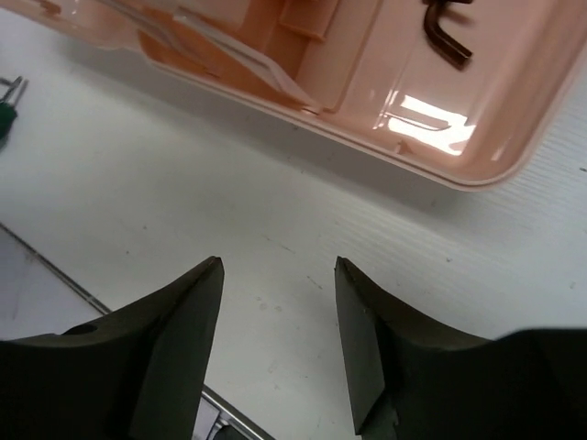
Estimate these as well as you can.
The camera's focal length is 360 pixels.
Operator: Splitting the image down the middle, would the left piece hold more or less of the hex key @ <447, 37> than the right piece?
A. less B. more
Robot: A.
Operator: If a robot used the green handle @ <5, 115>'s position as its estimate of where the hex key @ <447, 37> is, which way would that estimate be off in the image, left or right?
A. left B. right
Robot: A.
